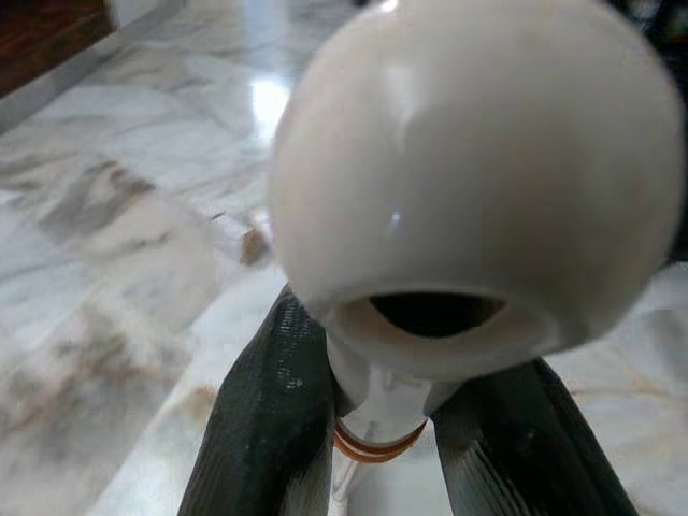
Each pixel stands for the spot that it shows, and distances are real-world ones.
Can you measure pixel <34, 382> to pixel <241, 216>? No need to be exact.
0.57 meters
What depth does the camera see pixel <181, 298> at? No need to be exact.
0.95 meters
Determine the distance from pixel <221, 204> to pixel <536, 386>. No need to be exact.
1.18 meters
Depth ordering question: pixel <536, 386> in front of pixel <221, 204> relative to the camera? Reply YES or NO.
YES
